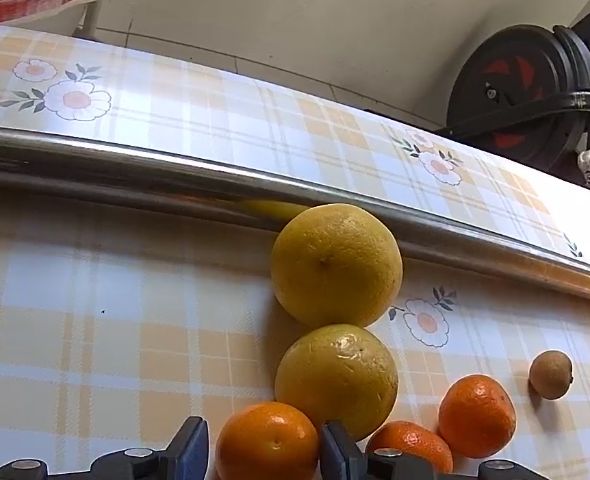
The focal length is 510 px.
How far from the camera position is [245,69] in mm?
1345

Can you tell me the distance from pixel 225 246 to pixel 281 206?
3.2cm

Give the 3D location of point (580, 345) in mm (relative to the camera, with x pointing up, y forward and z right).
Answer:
(-70, 329, 211)

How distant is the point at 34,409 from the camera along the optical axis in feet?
0.502

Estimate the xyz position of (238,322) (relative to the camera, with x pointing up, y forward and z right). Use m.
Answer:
(-0.035, 0.215, -0.024)

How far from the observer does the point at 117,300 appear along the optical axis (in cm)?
19.6

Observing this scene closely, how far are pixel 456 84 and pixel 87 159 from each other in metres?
1.370

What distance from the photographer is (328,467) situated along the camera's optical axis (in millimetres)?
122

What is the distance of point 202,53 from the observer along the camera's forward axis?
4.295 feet

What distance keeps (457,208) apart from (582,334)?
0.136 meters

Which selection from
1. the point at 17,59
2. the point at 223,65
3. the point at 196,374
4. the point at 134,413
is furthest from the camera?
the point at 223,65

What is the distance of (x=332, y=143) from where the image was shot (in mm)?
344

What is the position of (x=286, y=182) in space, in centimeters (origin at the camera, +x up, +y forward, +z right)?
(2.7, 24.3, -0.4)

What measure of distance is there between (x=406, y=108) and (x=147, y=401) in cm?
154.0

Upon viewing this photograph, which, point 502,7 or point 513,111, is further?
point 502,7

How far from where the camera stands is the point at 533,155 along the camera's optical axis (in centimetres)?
110.7

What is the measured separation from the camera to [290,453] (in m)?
0.148

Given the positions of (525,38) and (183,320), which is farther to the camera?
(525,38)

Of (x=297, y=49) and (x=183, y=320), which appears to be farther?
(x=297, y=49)

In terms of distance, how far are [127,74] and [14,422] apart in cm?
22.9

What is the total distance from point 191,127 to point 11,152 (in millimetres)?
118

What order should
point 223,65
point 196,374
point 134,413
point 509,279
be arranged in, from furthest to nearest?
point 223,65, point 509,279, point 196,374, point 134,413

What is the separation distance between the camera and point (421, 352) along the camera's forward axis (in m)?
0.253
